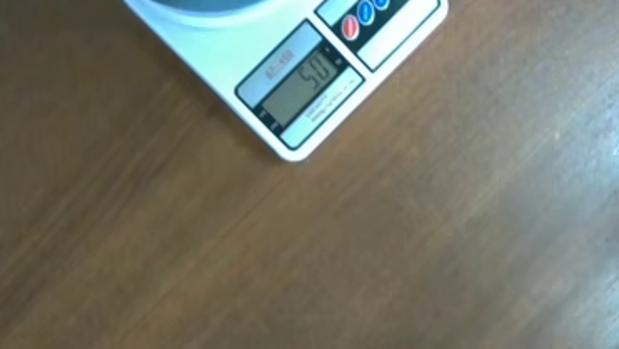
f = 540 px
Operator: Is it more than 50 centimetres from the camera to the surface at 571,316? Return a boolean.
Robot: False
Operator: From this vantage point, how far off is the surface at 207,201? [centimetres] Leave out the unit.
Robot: 35.9
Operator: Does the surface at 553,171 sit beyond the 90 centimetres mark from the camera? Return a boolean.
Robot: False
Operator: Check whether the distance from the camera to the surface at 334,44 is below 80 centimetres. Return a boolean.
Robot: True
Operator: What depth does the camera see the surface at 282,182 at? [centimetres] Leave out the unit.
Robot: 36.3
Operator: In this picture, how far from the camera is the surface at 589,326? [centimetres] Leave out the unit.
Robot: 36.0
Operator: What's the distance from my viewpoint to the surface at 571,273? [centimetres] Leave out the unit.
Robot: 36.5
